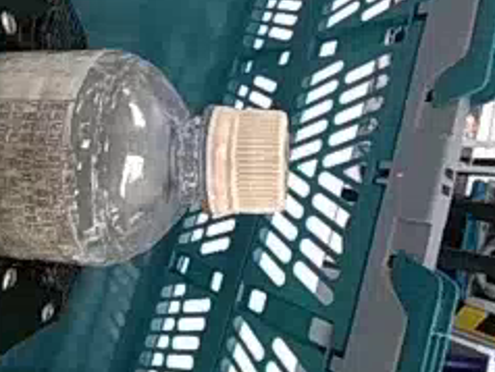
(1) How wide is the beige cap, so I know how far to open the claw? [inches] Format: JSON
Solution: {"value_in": 0.9}
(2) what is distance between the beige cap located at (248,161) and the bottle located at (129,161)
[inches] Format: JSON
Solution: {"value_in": 1.4}
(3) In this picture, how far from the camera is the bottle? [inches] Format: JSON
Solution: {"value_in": 5.3}
